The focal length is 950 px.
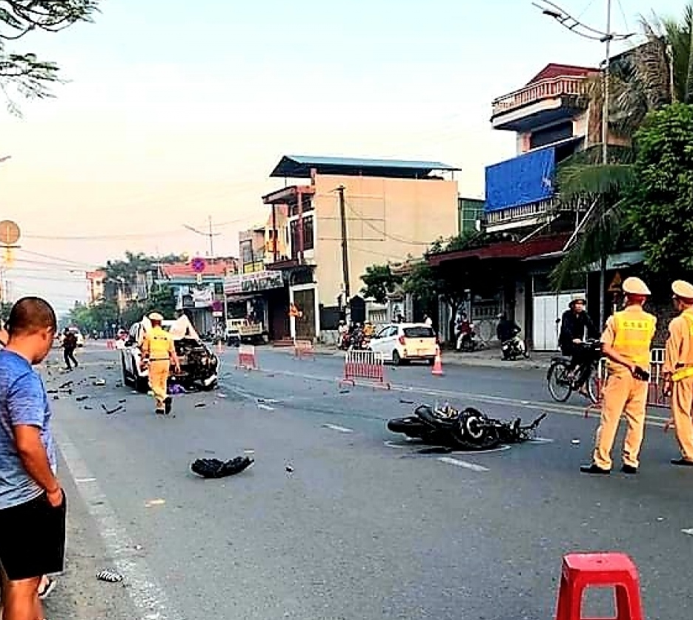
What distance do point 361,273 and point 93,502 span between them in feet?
185

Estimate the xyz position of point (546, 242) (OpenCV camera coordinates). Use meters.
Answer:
(7.10, -2.38, 34.03)

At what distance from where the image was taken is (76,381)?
91.6ft

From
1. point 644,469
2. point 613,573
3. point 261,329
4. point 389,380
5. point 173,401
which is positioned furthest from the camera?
point 261,329

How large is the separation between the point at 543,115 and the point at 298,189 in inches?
1159

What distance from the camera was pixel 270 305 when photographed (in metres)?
75.5

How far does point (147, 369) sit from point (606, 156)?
15.4m

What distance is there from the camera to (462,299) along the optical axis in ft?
144

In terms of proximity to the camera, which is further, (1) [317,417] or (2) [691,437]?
(1) [317,417]

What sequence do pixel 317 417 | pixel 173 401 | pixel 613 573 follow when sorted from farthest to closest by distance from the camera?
pixel 173 401 → pixel 317 417 → pixel 613 573

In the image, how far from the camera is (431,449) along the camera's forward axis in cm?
1120

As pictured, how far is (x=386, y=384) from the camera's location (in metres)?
22.5

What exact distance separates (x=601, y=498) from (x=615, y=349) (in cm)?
169

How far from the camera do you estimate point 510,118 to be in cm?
3757

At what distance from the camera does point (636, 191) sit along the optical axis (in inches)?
976

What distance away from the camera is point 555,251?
110 feet

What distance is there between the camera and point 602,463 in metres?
9.27

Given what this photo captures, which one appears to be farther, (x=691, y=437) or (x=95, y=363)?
(x=95, y=363)

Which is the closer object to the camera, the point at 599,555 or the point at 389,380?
the point at 599,555

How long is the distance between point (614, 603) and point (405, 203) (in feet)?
203

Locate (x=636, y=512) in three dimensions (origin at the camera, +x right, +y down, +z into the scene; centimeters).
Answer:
(228, 159, 757)

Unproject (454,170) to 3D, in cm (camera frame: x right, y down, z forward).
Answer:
(800, -1029, 7062)

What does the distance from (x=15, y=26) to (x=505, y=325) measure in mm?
28257
